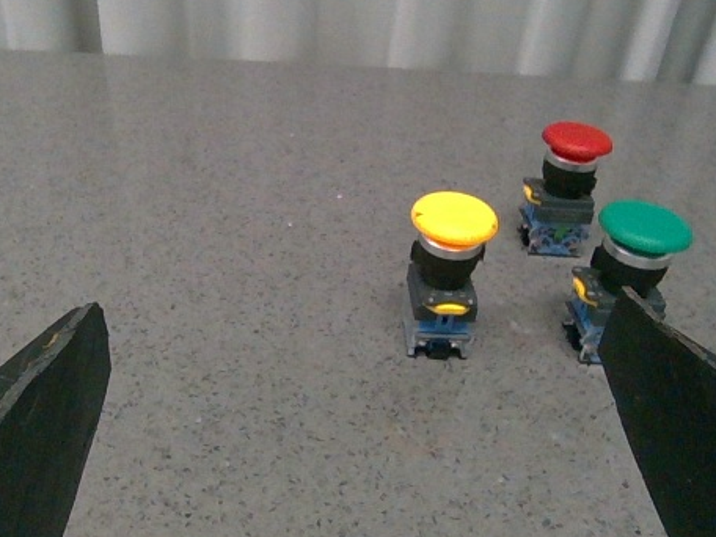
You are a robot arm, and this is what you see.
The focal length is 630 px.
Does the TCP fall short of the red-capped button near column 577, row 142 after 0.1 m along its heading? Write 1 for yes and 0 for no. 1
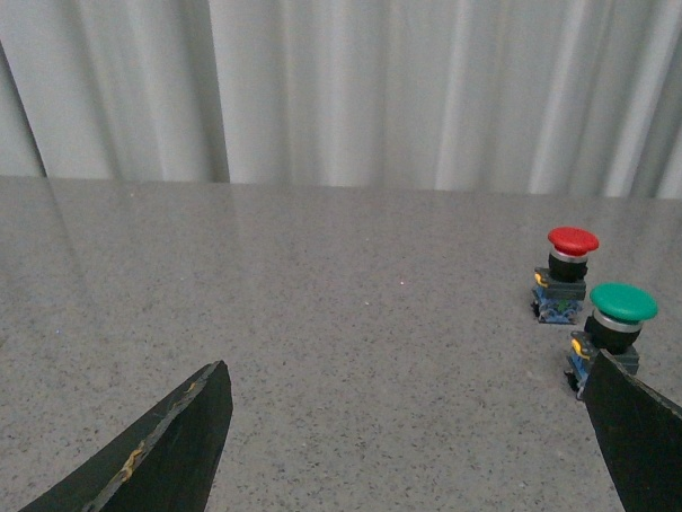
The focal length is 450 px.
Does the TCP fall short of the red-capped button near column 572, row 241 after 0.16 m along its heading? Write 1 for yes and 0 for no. 1
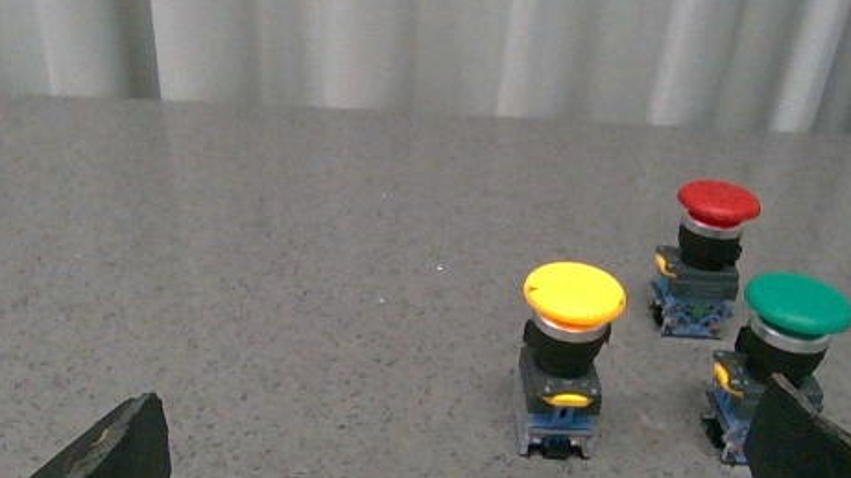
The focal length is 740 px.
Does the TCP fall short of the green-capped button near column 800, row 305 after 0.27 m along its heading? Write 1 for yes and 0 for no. 0
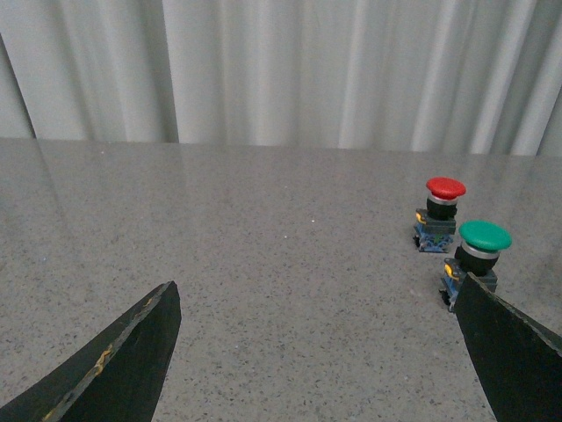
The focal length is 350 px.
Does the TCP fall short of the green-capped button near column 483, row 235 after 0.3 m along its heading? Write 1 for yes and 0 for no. 0
